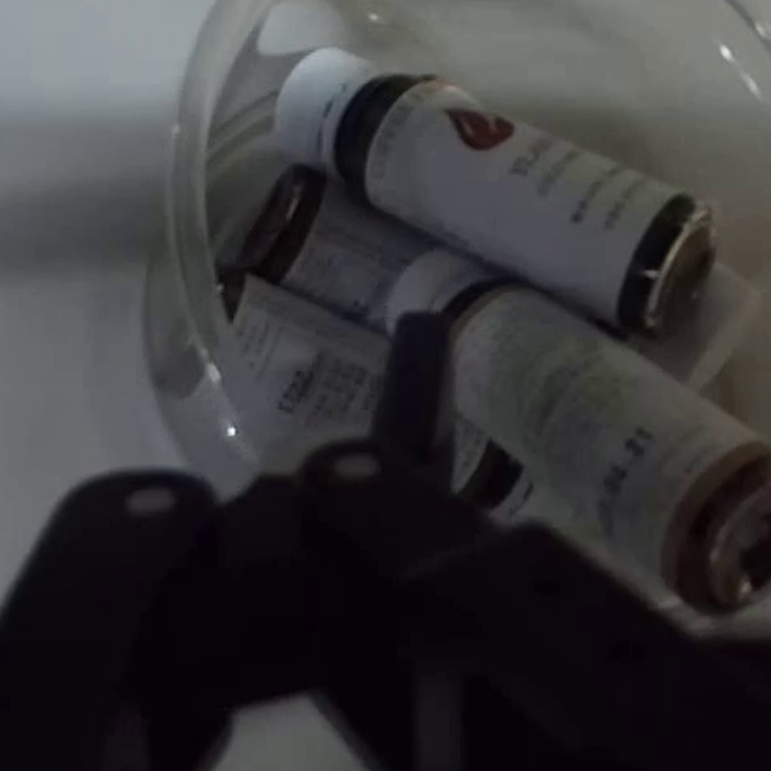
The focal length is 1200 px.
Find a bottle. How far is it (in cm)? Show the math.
Position in the image: (538, 205)
Edges: (287, 80), (702, 285)
Span in pixels = √((702 − 287)² + (285 − 80)²) = 463 px
True span ≈ 7.9 cm
Depth = focal length × true span / span in pixels = 1200 × 7.9 / 463 = 20.5 cm
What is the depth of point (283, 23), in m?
0.245
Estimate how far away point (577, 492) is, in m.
0.171
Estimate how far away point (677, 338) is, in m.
0.197
